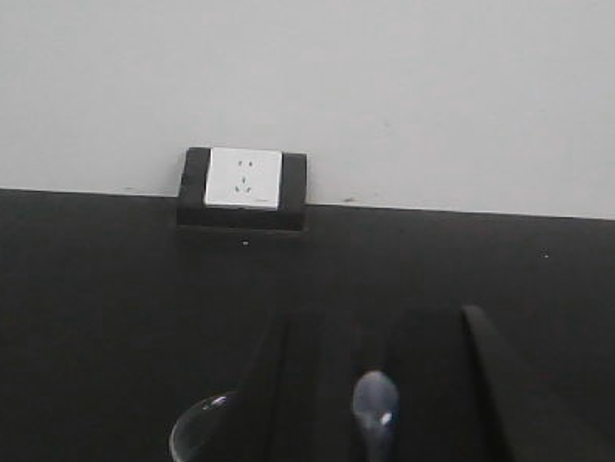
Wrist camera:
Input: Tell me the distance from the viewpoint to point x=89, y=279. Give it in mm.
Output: I'd say 761 mm.
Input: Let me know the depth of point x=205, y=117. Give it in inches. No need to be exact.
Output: 36 in from the camera.
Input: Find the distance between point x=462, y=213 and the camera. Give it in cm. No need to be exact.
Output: Roughly 97 cm from the viewpoint.
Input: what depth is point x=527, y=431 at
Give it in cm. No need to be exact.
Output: 8 cm.
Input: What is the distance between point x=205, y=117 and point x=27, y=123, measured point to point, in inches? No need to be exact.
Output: approx 8 in
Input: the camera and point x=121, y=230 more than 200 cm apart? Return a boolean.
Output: false
